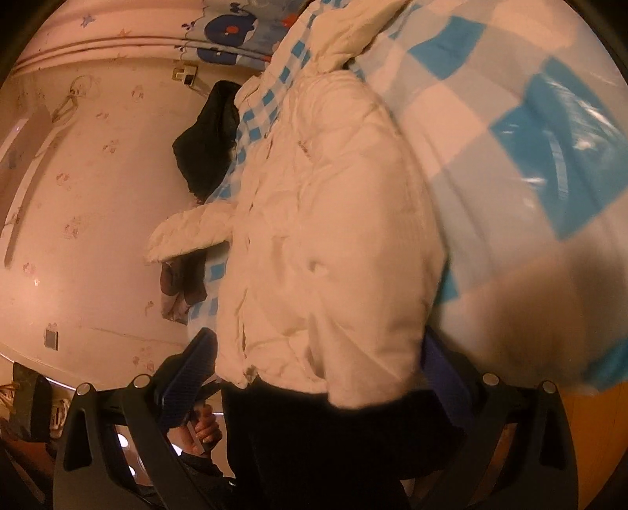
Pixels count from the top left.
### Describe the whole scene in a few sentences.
A cream garment with long sleeves is spread out on a surface with a blue and white checked cover, and black cloth hangs below its hem between the black jaws of a gripper. A dark bundle of fabric lies beyond one of the sleeves, near a pale wall with a faint pattern. A hand is visible near the lower left, and the wide-angle view has dark, curved corners.

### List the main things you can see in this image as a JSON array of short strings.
["cream garment", "blue and white checked cover", "dark garment", "black cloth", "black gripper jaws", "hand", "patterned wall", "patterned fabric"]

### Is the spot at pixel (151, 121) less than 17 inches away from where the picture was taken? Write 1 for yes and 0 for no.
0

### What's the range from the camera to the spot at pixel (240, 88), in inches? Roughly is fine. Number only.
34

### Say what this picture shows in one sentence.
A wide-angle view from a black gripper shows a cream long-sleeved garment laid out on a blue and white checked cover in a room with pale walls.

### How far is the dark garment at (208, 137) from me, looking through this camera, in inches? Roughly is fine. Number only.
36

